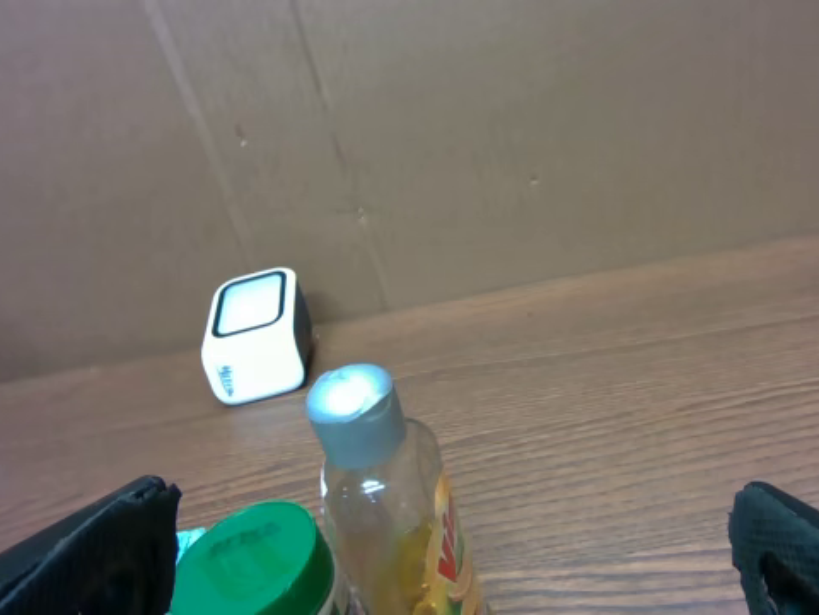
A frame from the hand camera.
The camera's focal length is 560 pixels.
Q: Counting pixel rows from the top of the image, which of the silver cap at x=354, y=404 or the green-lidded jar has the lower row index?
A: the silver cap
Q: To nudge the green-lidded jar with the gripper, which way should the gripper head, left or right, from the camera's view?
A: left
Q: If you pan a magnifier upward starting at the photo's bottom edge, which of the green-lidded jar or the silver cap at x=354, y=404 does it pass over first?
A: the green-lidded jar
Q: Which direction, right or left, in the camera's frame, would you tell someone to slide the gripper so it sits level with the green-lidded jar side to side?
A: left
